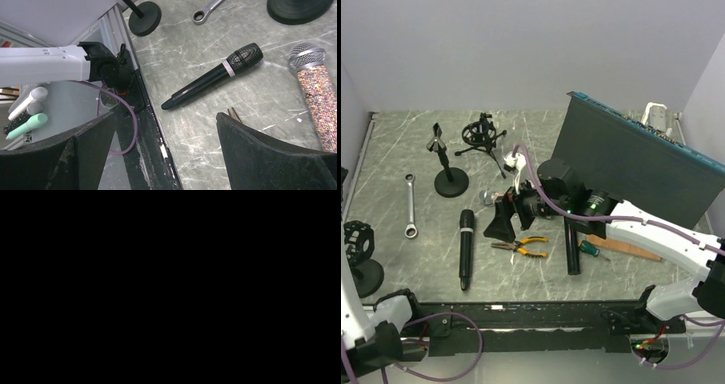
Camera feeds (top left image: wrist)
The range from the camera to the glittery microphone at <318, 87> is two hundred sixty-six millimetres.
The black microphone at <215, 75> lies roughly two hundred thirty-one millimetres from the fingertips.
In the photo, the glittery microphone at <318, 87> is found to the right of the gripper.
